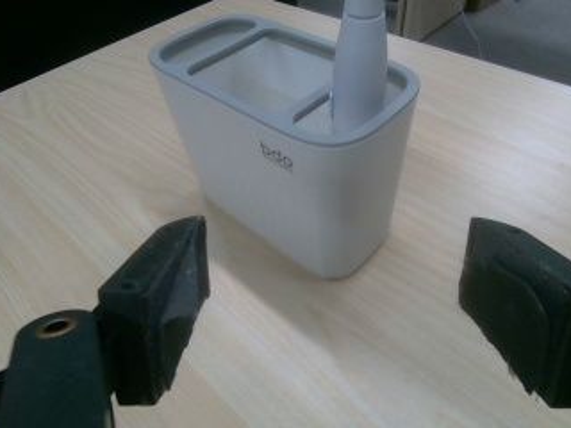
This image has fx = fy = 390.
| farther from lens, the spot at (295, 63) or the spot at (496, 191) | the spot at (496, 191) |
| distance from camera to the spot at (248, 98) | 10 inches |
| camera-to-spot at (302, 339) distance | 9 inches |
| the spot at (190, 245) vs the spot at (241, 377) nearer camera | the spot at (190, 245) |
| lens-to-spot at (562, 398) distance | 3 inches |
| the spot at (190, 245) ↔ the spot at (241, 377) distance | 6 inches |
